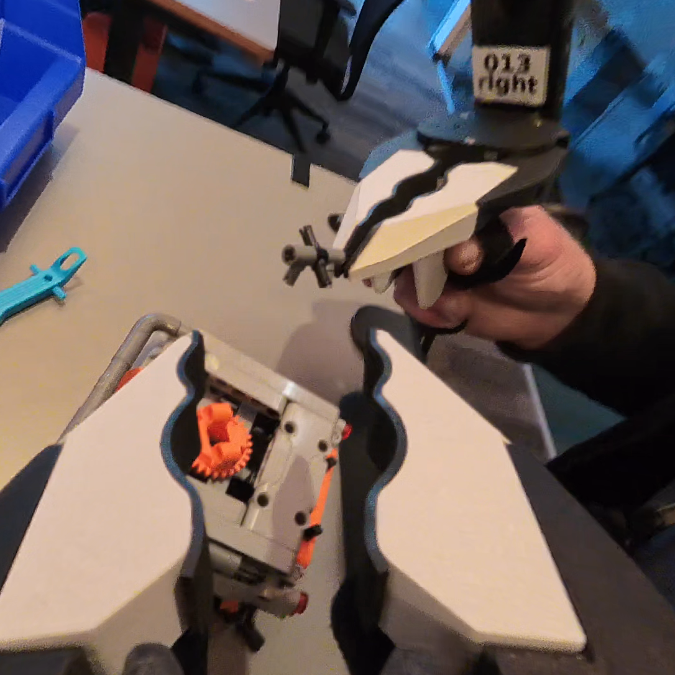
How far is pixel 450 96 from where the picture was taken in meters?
3.807

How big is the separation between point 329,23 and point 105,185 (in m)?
1.765

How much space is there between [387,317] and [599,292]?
0.526 feet

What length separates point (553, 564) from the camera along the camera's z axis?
71mm

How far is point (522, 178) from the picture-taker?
0.246 meters

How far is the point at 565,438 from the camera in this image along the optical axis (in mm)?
2237

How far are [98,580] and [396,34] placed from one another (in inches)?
177.89

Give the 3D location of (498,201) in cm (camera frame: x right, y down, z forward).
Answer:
(6.8, -5.7, 23.5)

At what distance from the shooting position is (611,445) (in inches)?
13.06

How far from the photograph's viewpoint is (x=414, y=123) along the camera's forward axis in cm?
325.9

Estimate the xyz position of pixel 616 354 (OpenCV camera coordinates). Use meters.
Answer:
(0.182, 0.015, 0.353)

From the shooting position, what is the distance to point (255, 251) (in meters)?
0.411

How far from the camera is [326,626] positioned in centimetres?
26.4

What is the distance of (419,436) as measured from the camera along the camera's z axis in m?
0.094

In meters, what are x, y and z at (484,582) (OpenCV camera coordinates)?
(0.020, 0.034, 0.067)
